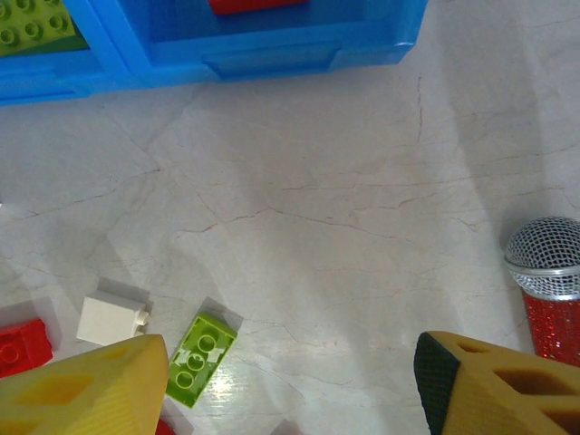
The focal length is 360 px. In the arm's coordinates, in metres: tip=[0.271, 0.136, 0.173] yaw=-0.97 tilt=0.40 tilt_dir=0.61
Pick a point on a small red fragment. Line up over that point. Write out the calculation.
Small red fragment: at (24, 344)
Where the gripper would land: (292, 255)
Offset right in the picture ≈ -0.184 m
Offset up in the picture ≈ -0.056 m
Picture right, in the arm's axes = (cos(yaw), sin(yaw)) = (cos(-0.97), sin(-0.97)) = (0.565, -0.825)
Picture up, in the arm's axes = (-sin(yaw), cos(yaw)) = (0.825, 0.565)
Move = offset right × picture right + offset up × picture up = -0.184 × (0.565, -0.825) + (-0.056) × (0.825, 0.565) = (-0.150, 0.120) m
New position = tip + move = (0.271, 0.136) + (-0.150, 0.120) = (0.121, 0.256) m
Length of the move = √((-0.150)² + 0.120²) = 0.192 m
Lined up before moving (within 0.02 m)? 0.192 ≥ 0.02, so no
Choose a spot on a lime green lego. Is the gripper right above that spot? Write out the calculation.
Lime green lego: at (208, 340)
Where the gripper would land: (292, 255)
Offset right in the picture ≈ -0.060 m
Offset up in the picture ≈ -0.059 m
Picture right, in the arm's axes = (cos(yaw), sin(yaw)) = (cos(-0.97), sin(-0.97)) = (0.565, -0.825)
Picture up, in the arm's axes = (-sin(yaw), cos(yaw)) = (0.825, 0.565)
Move = offset right × picture right + offset up × picture up = -0.060 × (0.565, -0.825) + (-0.059) × (0.825, 0.565) = (-0.083, 0.016) m
New position = tip + move = (0.271, 0.136) + (-0.083, 0.016) = (0.188, 0.152) m
Length of the move = √((-0.083)² + 0.016²) = 0.085 m
Lined up (within 0.02 m)? 0.085 ≥ 0.02, so no
